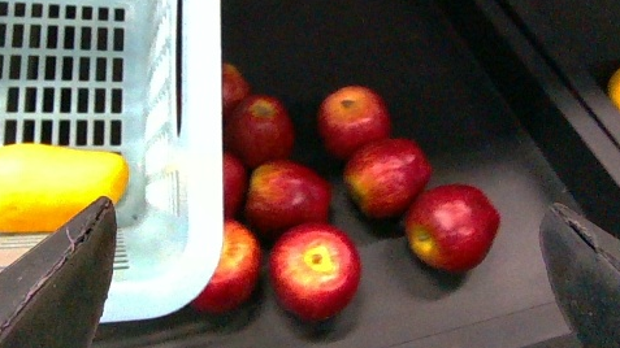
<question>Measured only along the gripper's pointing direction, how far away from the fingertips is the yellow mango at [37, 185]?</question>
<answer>Looks like 19.7 centimeters.</answer>
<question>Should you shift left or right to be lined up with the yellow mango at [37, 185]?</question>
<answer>Pretty sure it's left.</answer>
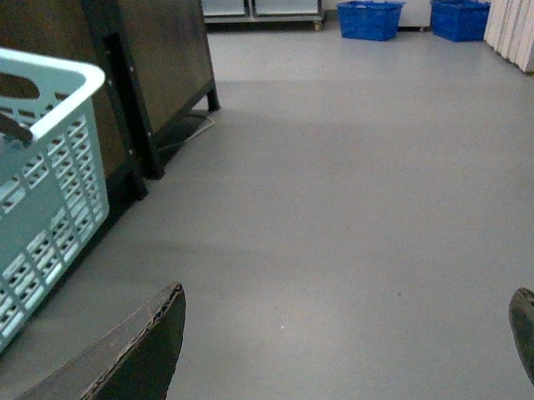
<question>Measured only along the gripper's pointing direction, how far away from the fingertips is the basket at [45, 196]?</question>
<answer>Looks like 25.4 centimeters.</answer>
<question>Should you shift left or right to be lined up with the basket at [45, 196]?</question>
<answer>Pretty sure it's left.</answer>
